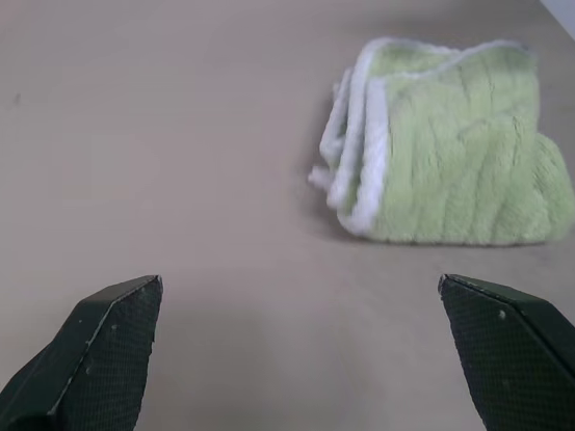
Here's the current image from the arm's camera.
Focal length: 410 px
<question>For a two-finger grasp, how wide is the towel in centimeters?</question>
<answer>11.8 cm</answer>
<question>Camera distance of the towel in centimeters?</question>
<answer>18.9 cm</answer>
